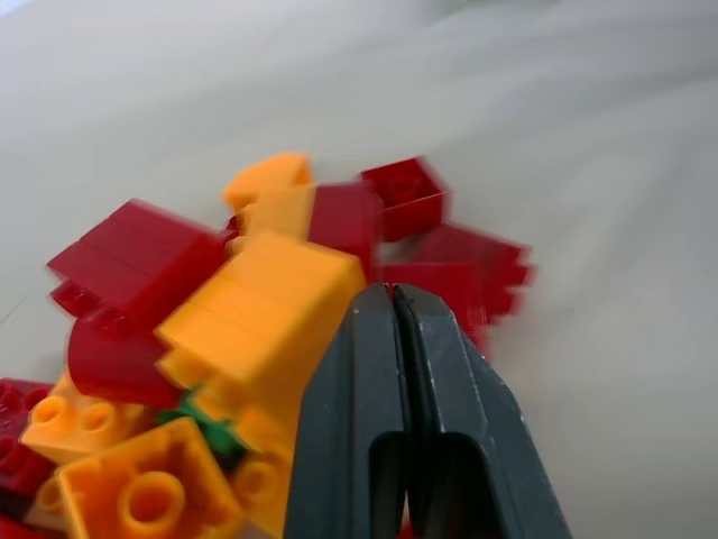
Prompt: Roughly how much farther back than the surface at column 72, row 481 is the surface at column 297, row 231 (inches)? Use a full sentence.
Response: The distance from the camera to the surface at column 297, row 231 exceeds that to the surface at column 72, row 481 by 1.2 inches.

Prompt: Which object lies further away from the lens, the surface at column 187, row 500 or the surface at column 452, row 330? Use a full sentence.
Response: Looking at the surface at column 187, row 500 and the surface at column 452, row 330, the one further back is the surface at column 187, row 500.

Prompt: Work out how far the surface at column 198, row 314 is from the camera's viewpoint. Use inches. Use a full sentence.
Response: As far as I can tell, the surface at column 198, row 314 is 4.4 inches from the camera.

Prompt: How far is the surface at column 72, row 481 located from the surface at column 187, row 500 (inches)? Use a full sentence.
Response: As the crow flies, the surface at column 72, row 481 to the surface at column 187, row 500 is 1.1 inches.

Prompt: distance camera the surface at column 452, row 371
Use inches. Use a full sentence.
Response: Relative to the camera, the surface at column 452, row 371 sits at a depth of 2.6 inches.

